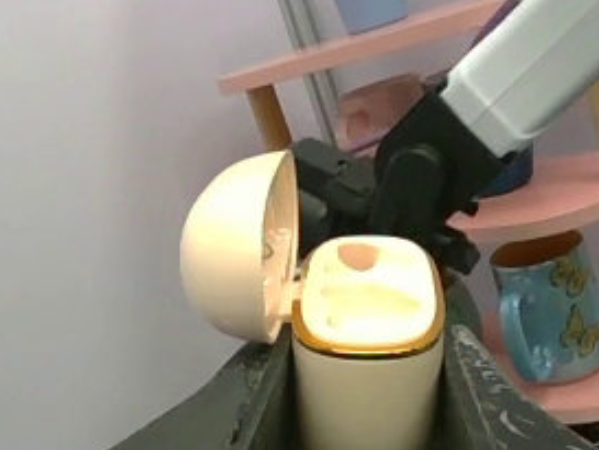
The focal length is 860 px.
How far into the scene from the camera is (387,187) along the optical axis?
458 millimetres

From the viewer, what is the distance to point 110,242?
84.7cm

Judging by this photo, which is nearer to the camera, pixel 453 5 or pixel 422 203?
pixel 422 203

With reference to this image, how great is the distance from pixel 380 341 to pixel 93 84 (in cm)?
77.2

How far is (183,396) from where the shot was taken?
0.898m

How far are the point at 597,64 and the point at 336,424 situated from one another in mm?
339

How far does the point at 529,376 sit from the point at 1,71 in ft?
1.745

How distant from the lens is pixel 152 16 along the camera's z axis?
0.895 meters

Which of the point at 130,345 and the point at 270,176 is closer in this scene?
the point at 270,176

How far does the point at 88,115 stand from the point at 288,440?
0.757 metres

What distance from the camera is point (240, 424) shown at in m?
0.098

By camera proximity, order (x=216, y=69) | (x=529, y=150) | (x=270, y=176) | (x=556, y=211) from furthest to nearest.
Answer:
(x=216, y=69) > (x=529, y=150) > (x=556, y=211) > (x=270, y=176)

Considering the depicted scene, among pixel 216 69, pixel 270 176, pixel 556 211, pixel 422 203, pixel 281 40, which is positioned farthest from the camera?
pixel 281 40

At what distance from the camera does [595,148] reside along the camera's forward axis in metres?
0.833

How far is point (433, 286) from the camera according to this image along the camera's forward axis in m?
0.122

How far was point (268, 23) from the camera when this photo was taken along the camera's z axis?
1010 mm

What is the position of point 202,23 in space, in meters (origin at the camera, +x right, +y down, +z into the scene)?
(-0.103, -0.218, 0.941)

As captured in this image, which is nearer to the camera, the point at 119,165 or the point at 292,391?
the point at 292,391

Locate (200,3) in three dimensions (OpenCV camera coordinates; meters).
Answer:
(-0.105, -0.240, 0.942)

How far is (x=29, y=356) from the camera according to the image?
784mm

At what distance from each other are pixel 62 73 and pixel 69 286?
0.199m

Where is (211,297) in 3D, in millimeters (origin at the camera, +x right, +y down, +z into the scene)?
(-13, 11, 128)
